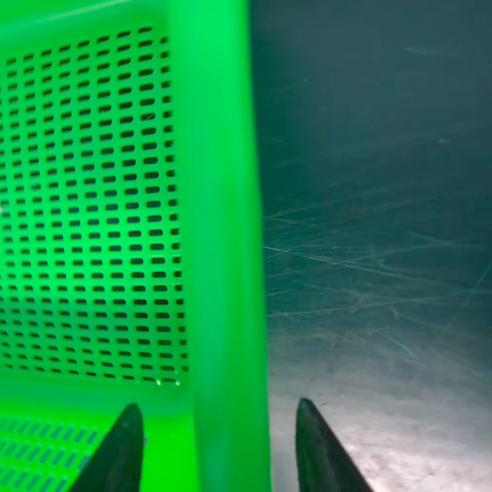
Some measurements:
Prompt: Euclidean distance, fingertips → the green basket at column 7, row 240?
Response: Roughly 16.6 centimeters.

